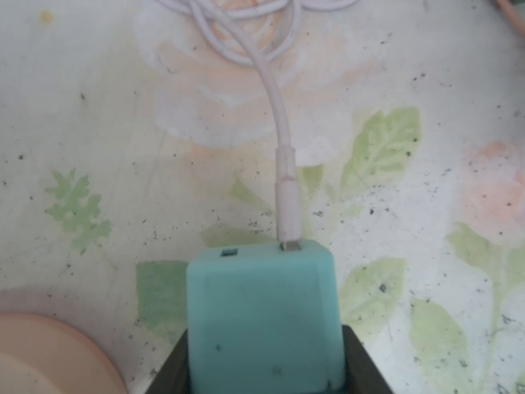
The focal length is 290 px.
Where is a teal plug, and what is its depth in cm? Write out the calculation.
Pixel: (263, 314)
Edges: (188, 351), (342, 337)
Apparent size = √((342 − 188)² + (351 − 337)²) = 155 px
True size ≈ 3.9 cm
Distance from the camera = focal length × true size / apparent size = 290 × 3.9 / 155 = 7.3 cm
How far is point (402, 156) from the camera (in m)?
0.145
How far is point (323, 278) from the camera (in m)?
0.076
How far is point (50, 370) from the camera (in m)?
0.097
